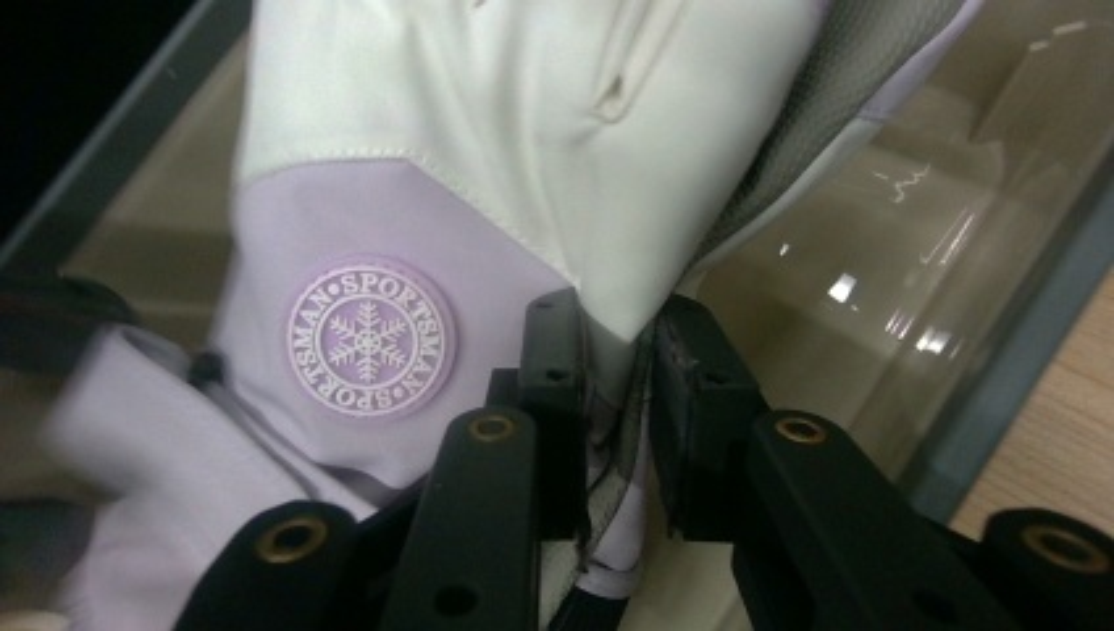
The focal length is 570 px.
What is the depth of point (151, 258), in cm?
16.3
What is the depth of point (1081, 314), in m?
0.134
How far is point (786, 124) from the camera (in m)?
0.091
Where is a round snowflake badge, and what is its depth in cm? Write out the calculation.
Position in the image: (369, 332)
Edge pixels: (290, 360), (451, 319)
Apparent size = √((451 - 290)² + (360 - 319)²) = 166 px
Actual size ≈ 2.7 cm
Depth = focal length · actual size / apparent size = 570 · 2.7 / 166 = 9.3 cm
